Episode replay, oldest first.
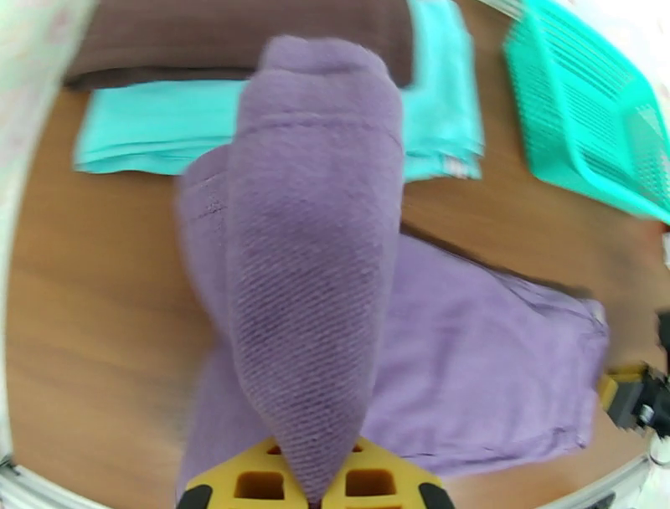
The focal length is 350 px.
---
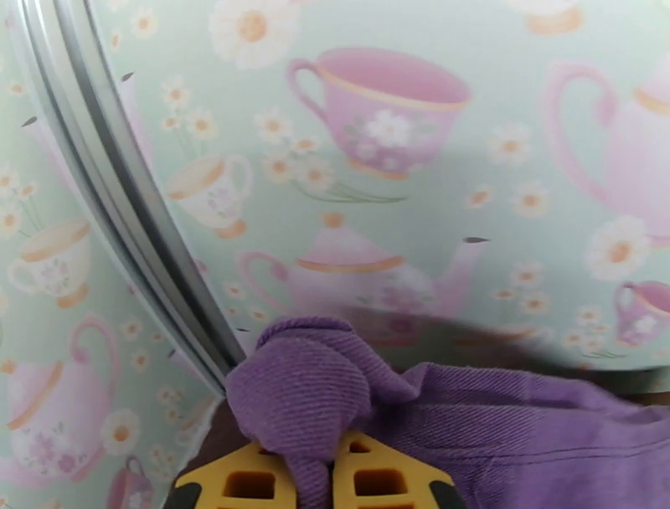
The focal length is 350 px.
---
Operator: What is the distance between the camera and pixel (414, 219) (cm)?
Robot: 14.5
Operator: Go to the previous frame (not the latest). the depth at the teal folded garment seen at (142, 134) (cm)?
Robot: 25.0
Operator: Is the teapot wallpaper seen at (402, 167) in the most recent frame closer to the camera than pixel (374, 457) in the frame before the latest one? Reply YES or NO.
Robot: NO
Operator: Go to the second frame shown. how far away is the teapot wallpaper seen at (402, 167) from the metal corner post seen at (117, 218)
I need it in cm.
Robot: 15.4
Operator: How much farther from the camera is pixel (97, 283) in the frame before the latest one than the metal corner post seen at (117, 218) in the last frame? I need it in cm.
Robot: 8.5
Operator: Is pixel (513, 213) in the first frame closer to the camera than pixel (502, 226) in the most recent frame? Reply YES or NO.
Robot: NO
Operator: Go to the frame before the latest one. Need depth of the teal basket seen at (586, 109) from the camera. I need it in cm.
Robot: 36.6
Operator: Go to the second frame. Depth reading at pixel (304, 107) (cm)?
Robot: 12.5
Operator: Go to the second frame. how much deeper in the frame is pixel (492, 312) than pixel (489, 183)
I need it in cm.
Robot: 4.3
